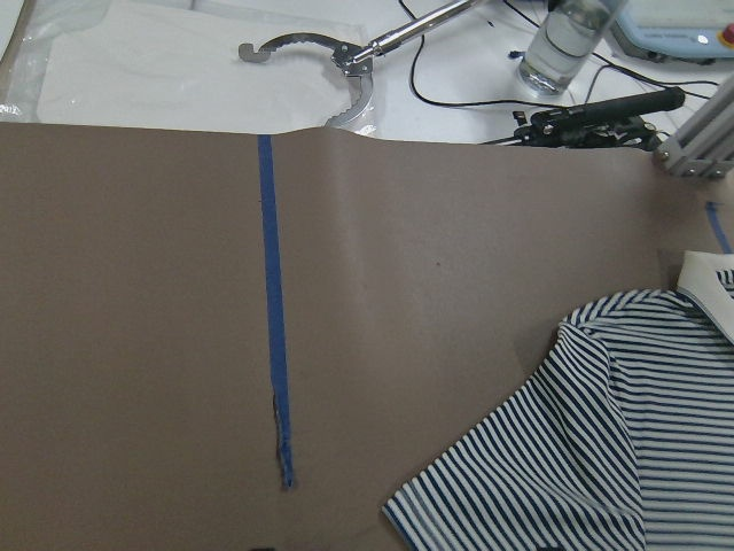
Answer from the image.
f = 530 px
**Question:** At what distance from the camera does the spot at column 384, row 247 appear?
**Answer:** 38.9 cm

**Question:** Is the spot at column 322, row 30 nearer to the camera than the spot at column 110, row 95, or the other way round?
**Answer:** the spot at column 110, row 95

**Question:** From the camera's point of view, how much farther is the spot at column 40, row 45 than the spot at column 701, row 452?
**Answer:** 15.9 cm

**Question:** Depth reading at the spot at column 658, row 172?
**Answer:** 49.3 cm

**Question:** Please report the distance between the lens and the spot at column 585, row 141.
**Answer:** 59.1 cm

**Question:** how far the spot at column 701, row 452 from the spot at column 40, row 45
**Answer:** 67.7 cm

**Question:** Work out how far the spot at column 585, row 141 is from the spot at column 110, row 95.
**Answer:** 49.7 cm

